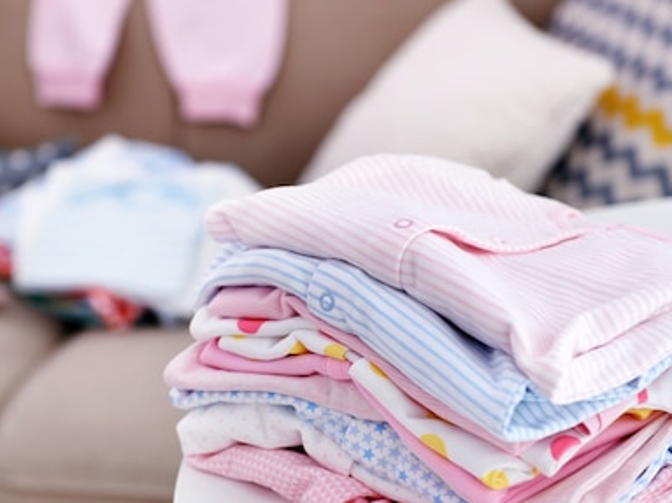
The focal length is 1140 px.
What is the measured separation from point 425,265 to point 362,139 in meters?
0.83

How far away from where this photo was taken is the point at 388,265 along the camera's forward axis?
697 mm

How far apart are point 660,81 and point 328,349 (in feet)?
2.80

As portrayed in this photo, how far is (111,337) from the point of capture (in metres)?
1.48

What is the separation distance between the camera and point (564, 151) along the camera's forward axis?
150cm

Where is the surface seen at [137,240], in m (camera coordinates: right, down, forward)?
(-0.26, -0.01, 1.48)

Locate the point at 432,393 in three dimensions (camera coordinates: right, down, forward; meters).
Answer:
(0.06, 0.08, 0.67)

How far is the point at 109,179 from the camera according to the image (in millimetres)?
1564

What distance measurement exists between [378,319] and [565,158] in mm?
891

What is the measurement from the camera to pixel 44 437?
50.7 inches

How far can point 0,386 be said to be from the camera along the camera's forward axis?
1.40 meters

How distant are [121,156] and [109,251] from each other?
0.21 m

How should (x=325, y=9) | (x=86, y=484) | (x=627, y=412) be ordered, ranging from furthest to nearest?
(x=325, y=9), (x=86, y=484), (x=627, y=412)

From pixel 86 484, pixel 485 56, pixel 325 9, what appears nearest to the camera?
pixel 86 484

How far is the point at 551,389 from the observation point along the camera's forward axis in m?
0.61

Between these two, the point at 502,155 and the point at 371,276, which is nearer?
the point at 371,276

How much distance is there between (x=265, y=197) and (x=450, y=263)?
0.16m

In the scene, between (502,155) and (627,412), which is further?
(502,155)

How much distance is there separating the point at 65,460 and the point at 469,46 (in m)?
0.75

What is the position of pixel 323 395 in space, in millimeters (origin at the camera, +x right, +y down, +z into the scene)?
(-8, 95, 751)

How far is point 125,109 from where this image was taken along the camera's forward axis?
1861mm

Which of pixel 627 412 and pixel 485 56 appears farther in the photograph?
pixel 485 56

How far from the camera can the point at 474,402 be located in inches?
25.0
